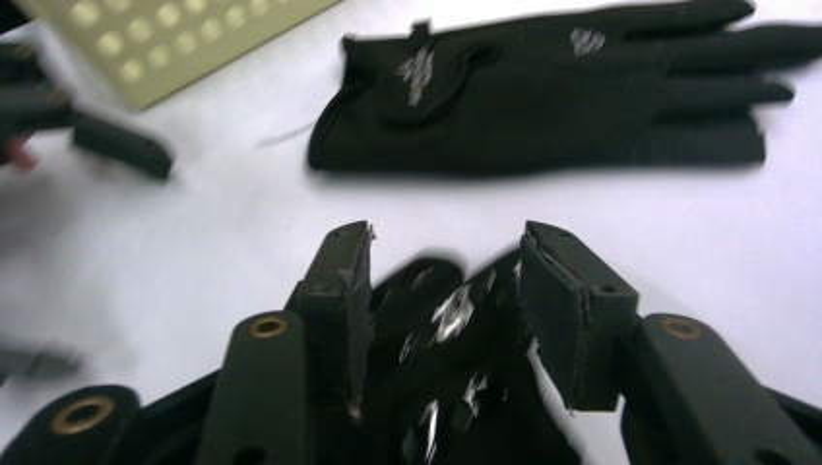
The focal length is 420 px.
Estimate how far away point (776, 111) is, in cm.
17.9
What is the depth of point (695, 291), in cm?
14.4
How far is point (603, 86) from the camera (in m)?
0.170
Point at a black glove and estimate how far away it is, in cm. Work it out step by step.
Location: (617, 86)
Opposite edges: (333, 98), (763, 80)
Size in the image = √((763 - 333)² + (98 - 80)²) = 430 px
Physical size ≈ 17.7 cm
Distance = focal length · physical size / size in the image = 420 · 17.7 / 430 = 17.3 cm
